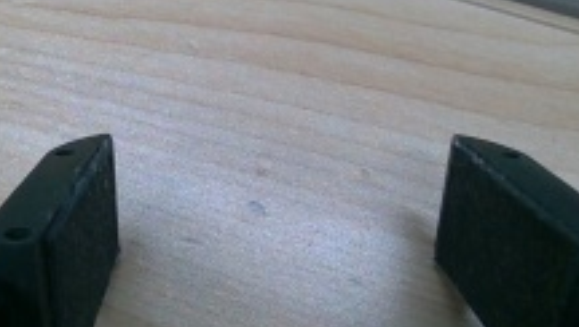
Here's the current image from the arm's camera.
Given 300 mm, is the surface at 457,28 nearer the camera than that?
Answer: Yes
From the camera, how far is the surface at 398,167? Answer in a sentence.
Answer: The distance from the camera to the surface at 398,167 is 117 mm.
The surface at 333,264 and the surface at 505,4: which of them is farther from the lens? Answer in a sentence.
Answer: Of the surface at 333,264 and the surface at 505,4, the more remote from the camera is the surface at 505,4.
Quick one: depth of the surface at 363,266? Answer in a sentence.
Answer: The distance between the camera and the surface at 363,266 comes out to 106 mm.
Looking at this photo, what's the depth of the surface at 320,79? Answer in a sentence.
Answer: The image puts the surface at 320,79 at a depth of 125 mm.
